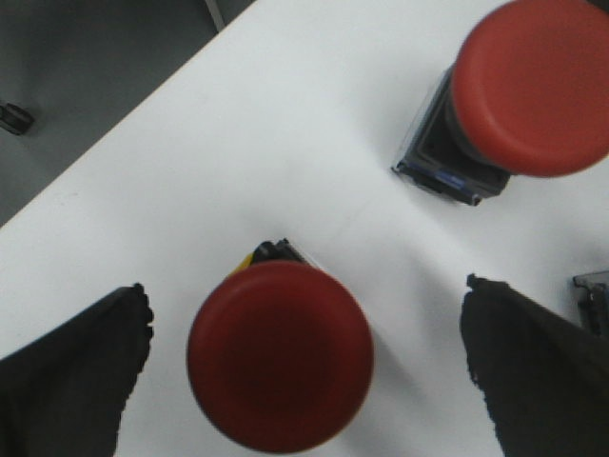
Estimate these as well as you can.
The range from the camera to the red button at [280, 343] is 9.5 cm.
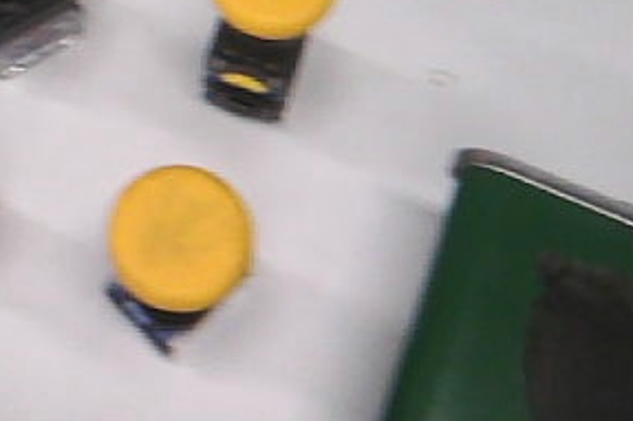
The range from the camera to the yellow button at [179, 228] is 27.6 cm.
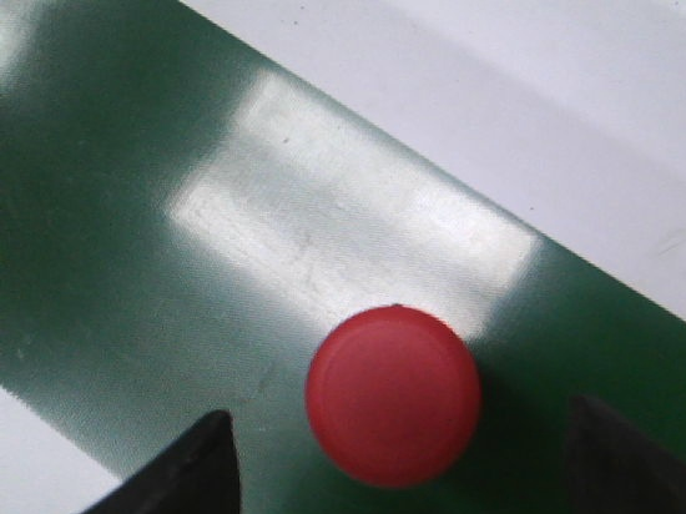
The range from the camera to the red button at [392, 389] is 13.8 cm.
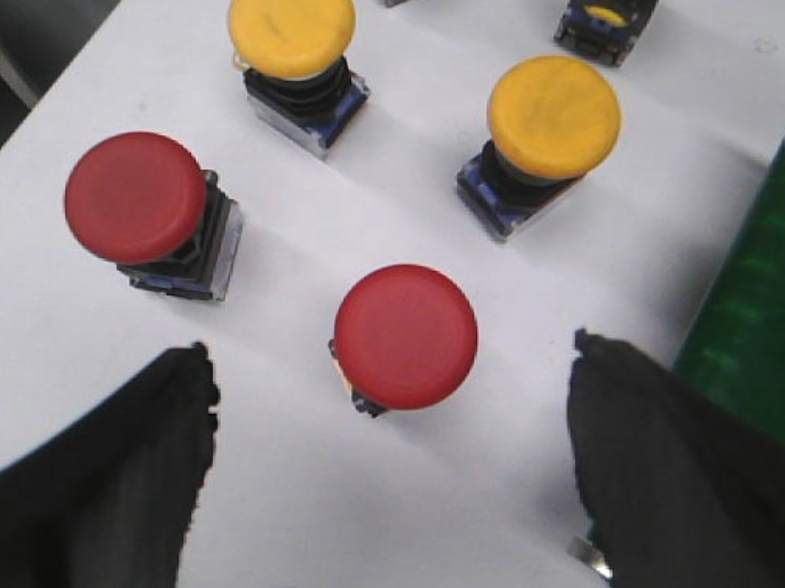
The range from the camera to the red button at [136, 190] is 21.1 cm.
